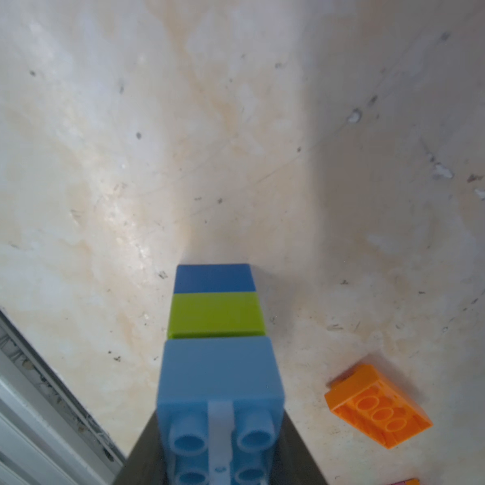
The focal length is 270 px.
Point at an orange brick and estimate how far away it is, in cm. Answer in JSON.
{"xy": [365, 399], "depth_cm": 15.6}
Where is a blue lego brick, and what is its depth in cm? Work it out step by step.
Location: (199, 278)
Endpoints: (175, 279), (252, 277)
Apparent size = √((252 - 175)² + (279 - 277)²) = 77 px
Actual size ≈ 3.0 cm
Distance from the camera = focal length · actual size / apparent size = 270 · 3.0 / 77 = 10.5 cm
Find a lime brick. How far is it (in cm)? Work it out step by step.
Location: (204, 314)
Endpoints: (170, 316), (261, 313)
Apparent size = √((261 - 170)² + (316 - 313)²) = 91 px
Actual size ≈ 3.0 cm
Distance from the camera = focal length · actual size / apparent size = 270 · 3.0 / 91 = 8.9 cm
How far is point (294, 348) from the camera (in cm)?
14.4
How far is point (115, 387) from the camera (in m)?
0.150
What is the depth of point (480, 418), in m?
0.188
